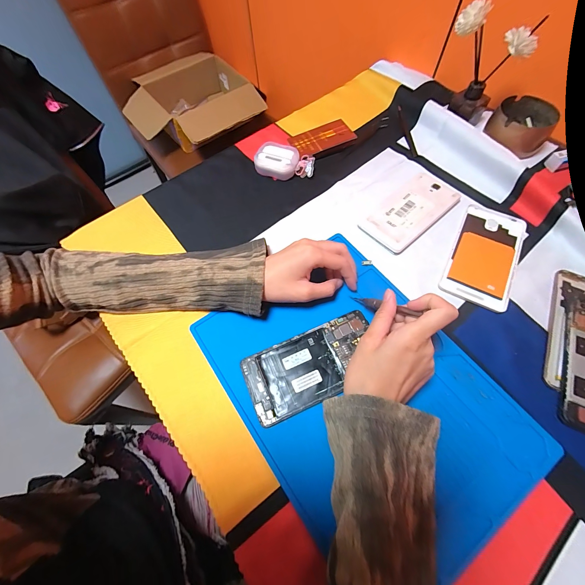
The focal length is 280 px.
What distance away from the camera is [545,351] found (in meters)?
0.30

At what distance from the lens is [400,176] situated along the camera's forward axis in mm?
426

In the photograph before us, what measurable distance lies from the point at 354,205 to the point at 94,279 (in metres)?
0.34

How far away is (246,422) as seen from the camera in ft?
0.92

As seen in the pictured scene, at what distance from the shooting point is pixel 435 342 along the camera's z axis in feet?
1.00

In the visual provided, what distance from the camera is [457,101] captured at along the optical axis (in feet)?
1.51

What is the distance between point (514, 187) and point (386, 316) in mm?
306

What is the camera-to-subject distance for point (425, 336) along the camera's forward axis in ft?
0.76

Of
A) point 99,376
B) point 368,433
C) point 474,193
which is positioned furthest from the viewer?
point 99,376

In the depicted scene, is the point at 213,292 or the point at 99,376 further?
the point at 99,376

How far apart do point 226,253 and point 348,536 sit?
29.8 cm

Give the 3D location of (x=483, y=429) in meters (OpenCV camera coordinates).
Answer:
(0.184, 0.132, 0.271)

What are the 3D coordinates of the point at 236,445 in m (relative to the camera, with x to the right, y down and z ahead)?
(-0.054, 0.149, 0.272)

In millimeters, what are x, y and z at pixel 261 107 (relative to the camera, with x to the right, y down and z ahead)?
(-96, -584, 882)

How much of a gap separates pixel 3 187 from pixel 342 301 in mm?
581

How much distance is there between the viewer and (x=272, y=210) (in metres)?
0.41

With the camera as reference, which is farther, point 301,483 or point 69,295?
point 69,295

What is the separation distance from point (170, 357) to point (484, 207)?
46.1 centimetres

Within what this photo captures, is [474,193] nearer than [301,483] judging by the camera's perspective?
No

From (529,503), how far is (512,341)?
148 mm

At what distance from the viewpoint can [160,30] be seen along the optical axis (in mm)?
940

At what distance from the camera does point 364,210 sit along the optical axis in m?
0.40

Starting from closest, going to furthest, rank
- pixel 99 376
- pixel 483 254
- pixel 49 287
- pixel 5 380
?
pixel 49 287 → pixel 483 254 → pixel 99 376 → pixel 5 380
